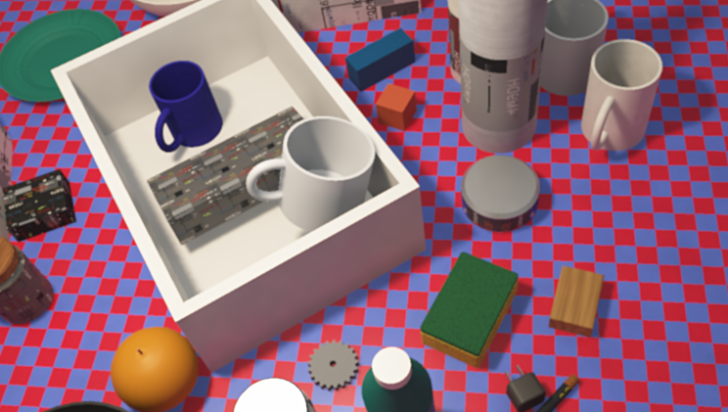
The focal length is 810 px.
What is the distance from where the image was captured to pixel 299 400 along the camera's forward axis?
69.4 centimetres

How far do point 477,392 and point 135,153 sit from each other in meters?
0.512

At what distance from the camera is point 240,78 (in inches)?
41.42

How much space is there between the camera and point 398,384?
2.069 feet

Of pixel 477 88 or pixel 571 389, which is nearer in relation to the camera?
pixel 571 389

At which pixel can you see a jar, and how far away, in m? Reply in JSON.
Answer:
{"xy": [6, 280], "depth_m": 0.825}

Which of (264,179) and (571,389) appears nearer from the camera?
(571,389)

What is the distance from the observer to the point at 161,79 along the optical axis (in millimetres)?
968

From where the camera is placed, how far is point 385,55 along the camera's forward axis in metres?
0.995

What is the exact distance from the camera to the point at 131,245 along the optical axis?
929mm

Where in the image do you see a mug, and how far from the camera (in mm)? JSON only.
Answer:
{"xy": [616, 101], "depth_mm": 855}

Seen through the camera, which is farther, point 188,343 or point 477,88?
point 477,88

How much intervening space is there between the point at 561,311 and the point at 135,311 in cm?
45.0

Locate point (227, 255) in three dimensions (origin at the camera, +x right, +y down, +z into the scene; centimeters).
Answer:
(-15.2, 5.6, 90.2)

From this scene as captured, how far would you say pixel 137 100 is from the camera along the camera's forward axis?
100.9 centimetres

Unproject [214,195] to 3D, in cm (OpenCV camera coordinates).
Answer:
(-16.1, -1.2, 87.5)

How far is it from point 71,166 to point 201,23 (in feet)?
0.786

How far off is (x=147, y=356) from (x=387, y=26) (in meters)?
0.548

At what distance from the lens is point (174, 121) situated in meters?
0.957
